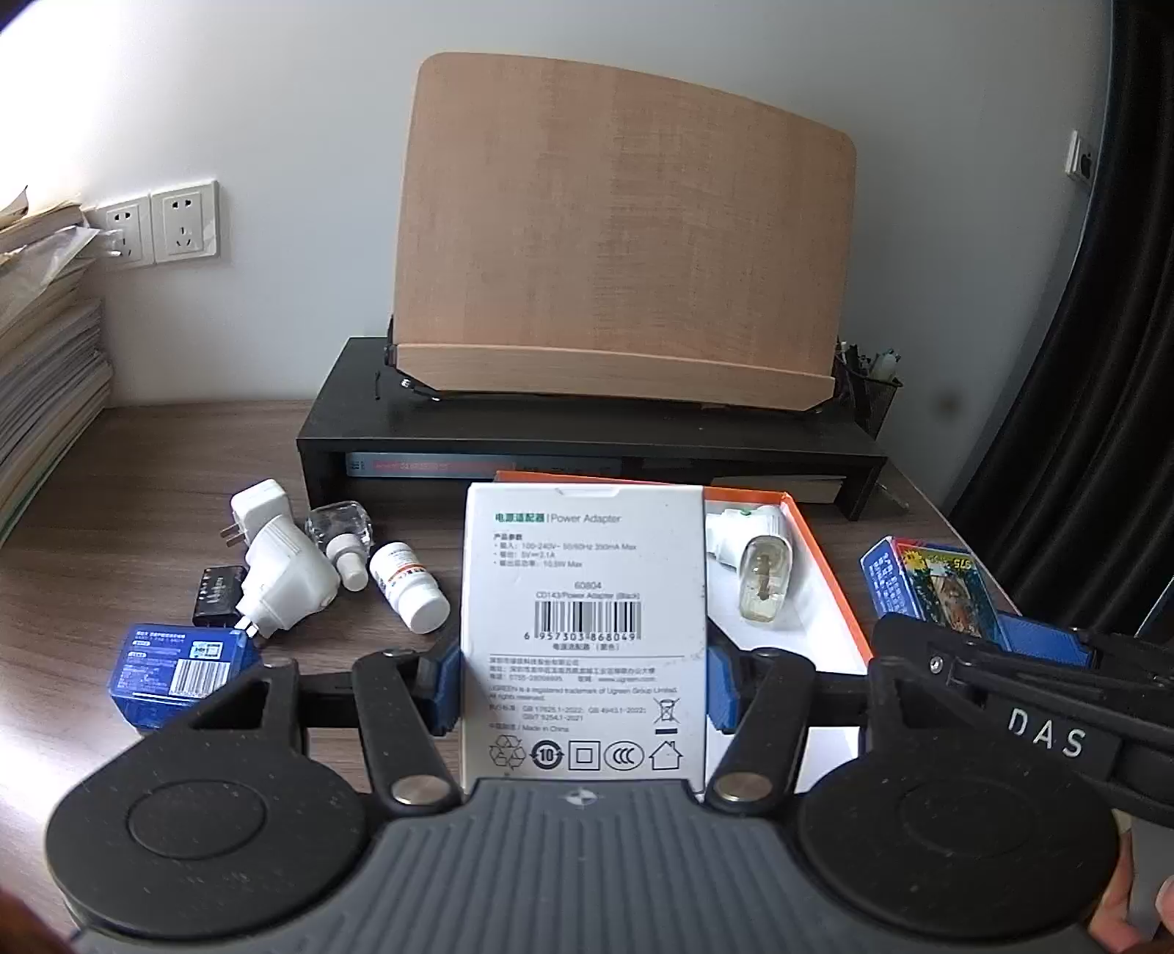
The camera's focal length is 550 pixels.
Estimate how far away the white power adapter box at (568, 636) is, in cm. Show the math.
Actual span ~ 5.5 cm
Edges: (461, 636), (705, 638)
Span in pixels = sqrt((705 - 461)**2 + (638 - 636)**2) = 244 px
Depth = focal length * actual span / span in pixels = 550 * 5.5 / 244 = 12.4 cm
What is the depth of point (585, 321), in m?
0.41
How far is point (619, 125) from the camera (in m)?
0.35
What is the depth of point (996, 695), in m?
0.09
